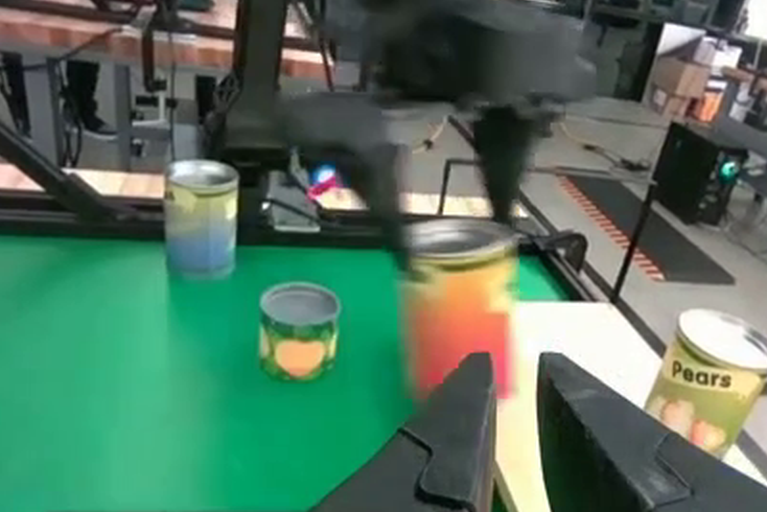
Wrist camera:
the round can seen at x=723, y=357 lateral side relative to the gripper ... right
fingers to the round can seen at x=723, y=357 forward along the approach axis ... 0.255 meters
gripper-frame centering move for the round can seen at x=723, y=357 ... 0.148 meters right; 0.126 meters down
